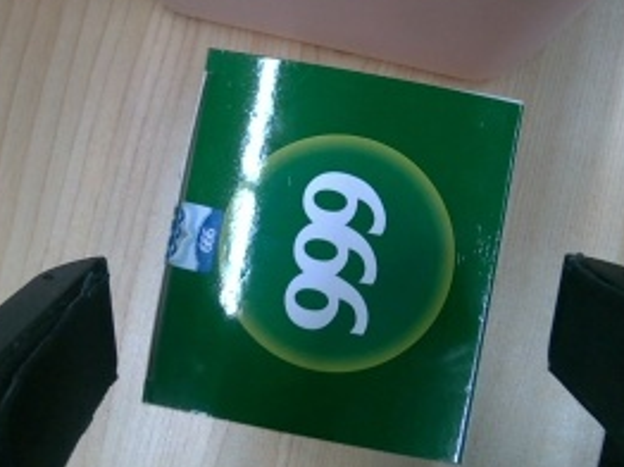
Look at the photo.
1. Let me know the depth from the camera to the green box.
119 mm.
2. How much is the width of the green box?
74 mm.
